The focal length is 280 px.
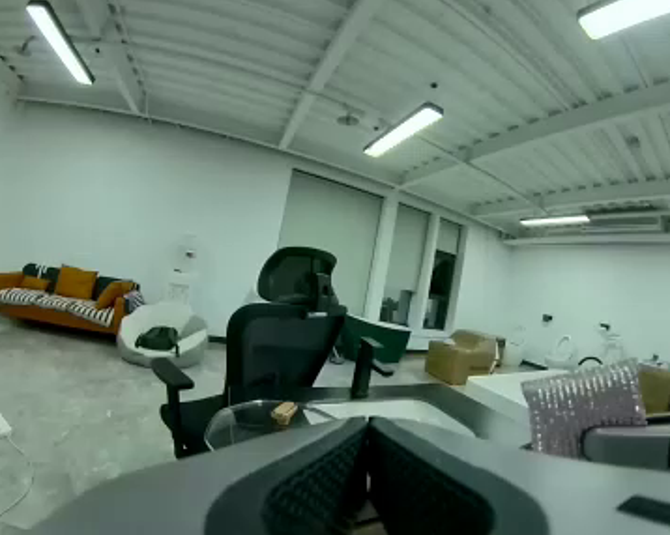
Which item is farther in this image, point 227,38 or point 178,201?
point 178,201

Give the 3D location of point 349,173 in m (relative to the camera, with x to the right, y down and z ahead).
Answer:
(0.197, -1.437, 4.168)

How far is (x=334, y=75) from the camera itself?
7.389 feet

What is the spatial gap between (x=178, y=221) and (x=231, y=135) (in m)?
1.284

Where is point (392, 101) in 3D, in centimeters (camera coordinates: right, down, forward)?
(51.7, -160.3, 246.6)

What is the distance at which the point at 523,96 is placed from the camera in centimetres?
185.0

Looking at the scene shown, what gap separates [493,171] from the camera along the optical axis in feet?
10.701

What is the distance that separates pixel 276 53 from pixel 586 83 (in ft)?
8.155

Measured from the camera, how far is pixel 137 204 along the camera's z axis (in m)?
3.208

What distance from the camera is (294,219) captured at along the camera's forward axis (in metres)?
3.967

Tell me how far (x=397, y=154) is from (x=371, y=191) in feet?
2.870

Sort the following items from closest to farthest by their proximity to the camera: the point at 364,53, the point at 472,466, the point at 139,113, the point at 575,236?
the point at 472,466, the point at 364,53, the point at 139,113, the point at 575,236

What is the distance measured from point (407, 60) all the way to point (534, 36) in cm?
94.3

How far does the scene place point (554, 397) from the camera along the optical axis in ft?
0.526

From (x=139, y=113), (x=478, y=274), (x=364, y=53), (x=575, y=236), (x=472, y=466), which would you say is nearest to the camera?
(x=472, y=466)

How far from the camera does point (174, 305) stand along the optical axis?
307.3cm

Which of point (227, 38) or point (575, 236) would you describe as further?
point (575, 236)

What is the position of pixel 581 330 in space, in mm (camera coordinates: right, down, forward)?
(3901, 986, 3457)

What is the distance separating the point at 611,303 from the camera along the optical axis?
3.104 meters

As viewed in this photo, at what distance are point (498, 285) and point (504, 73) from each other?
4200 millimetres

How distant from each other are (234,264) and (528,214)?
4521mm

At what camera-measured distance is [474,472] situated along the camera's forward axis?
0.055 meters
